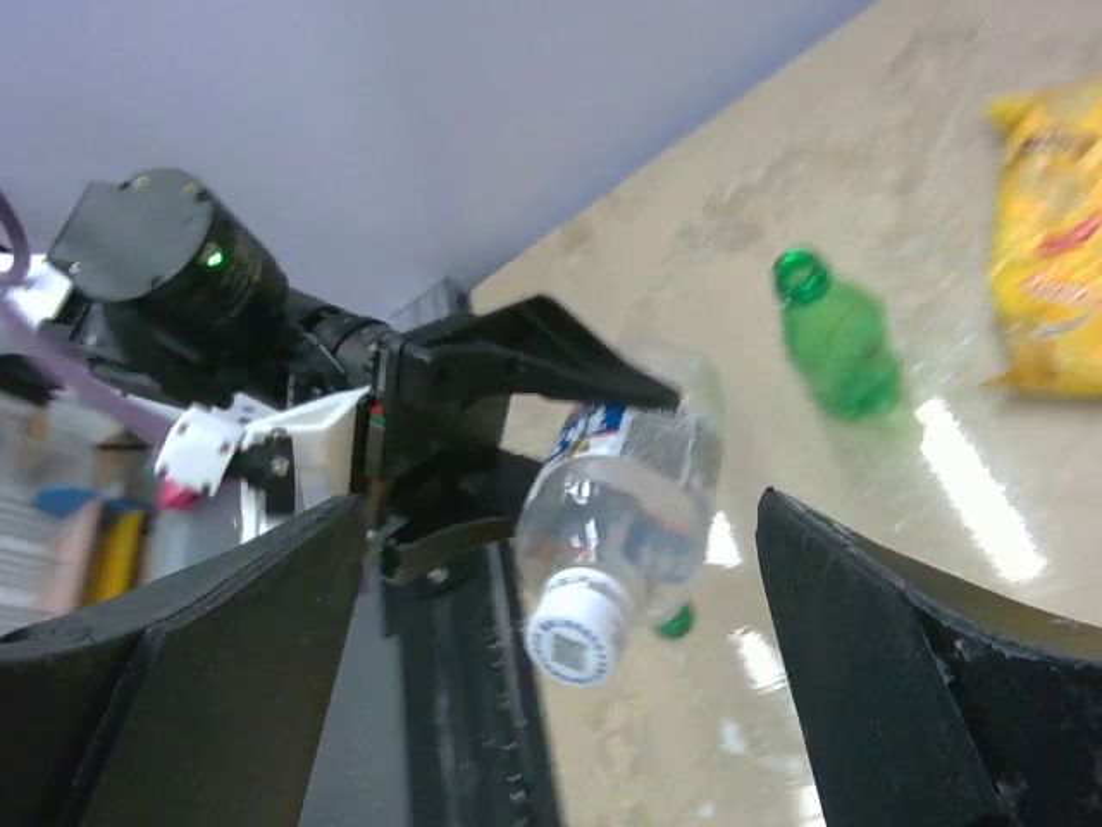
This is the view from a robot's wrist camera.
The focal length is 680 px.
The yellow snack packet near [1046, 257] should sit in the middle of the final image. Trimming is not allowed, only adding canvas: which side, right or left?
right

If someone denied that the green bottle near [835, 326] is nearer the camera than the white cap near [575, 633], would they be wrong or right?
right

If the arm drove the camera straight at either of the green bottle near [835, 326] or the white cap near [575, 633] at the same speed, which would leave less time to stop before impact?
the white cap

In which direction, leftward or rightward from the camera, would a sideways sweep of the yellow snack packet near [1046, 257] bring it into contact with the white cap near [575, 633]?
leftward

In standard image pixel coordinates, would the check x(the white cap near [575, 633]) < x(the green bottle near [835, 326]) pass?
yes

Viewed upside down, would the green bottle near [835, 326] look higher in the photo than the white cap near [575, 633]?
no

